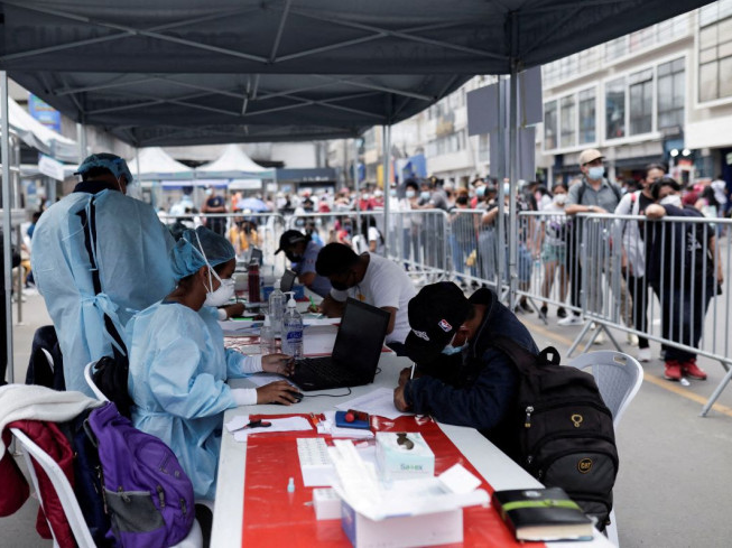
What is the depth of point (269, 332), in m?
3.789
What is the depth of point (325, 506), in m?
1.694
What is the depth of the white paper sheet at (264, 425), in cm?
245.3
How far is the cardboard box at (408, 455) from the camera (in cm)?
176.8
